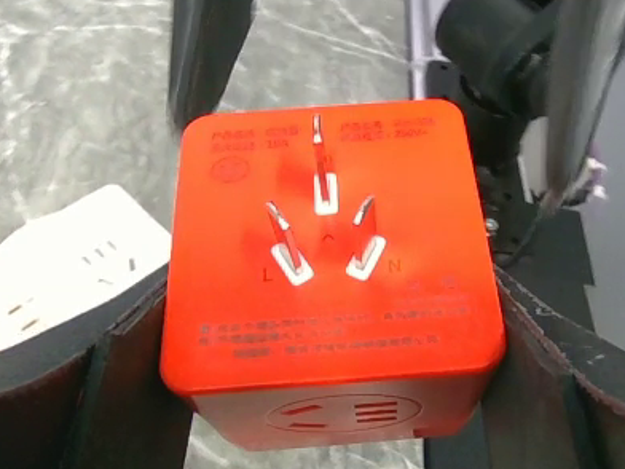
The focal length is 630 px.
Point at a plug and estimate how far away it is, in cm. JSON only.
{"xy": [334, 316], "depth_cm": 10.7}
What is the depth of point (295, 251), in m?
0.112
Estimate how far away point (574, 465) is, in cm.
7.5
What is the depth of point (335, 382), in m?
0.103
